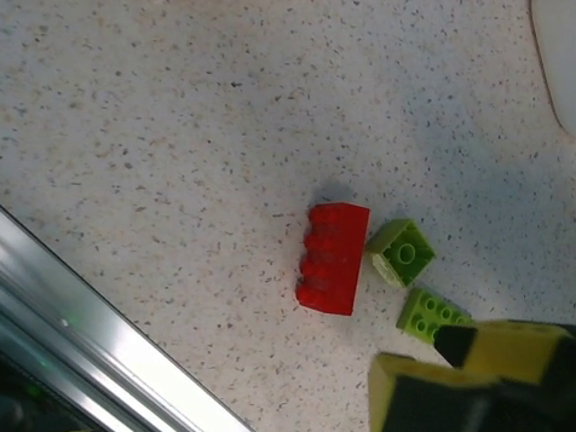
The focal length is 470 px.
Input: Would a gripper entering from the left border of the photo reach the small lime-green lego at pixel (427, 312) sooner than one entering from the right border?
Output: no
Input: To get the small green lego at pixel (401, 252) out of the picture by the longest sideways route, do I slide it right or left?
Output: left
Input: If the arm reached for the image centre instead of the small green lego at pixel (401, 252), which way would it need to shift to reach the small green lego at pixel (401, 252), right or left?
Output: right
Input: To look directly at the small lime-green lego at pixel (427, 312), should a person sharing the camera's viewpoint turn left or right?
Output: right
